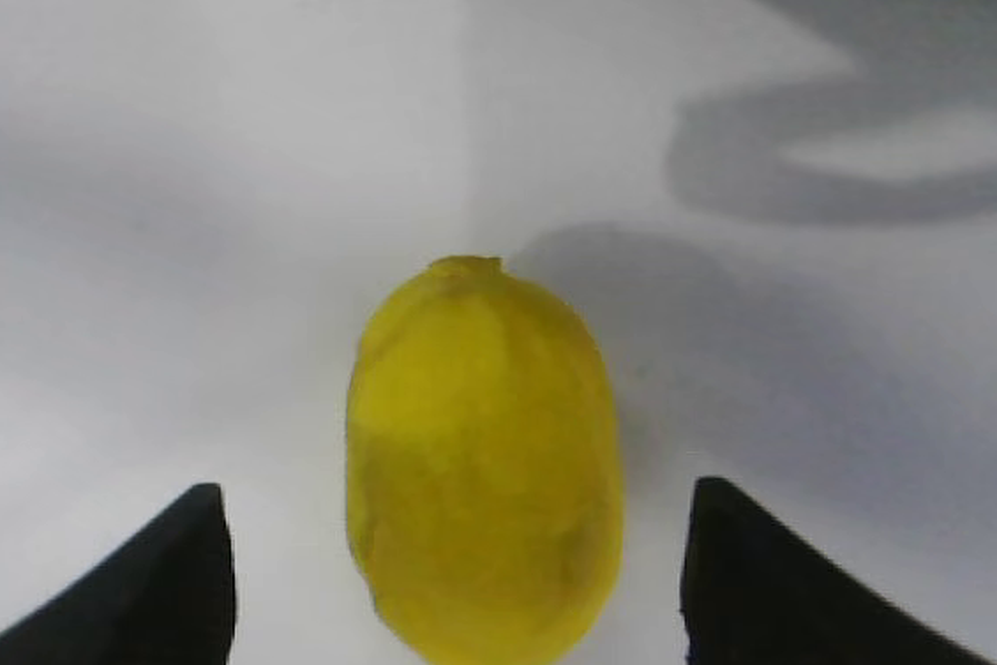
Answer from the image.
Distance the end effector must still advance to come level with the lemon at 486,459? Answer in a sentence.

Along the tool axis, the lemon at 486,459 sits beyond the tool tip by 0.010 m.

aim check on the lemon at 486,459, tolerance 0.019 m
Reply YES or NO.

YES

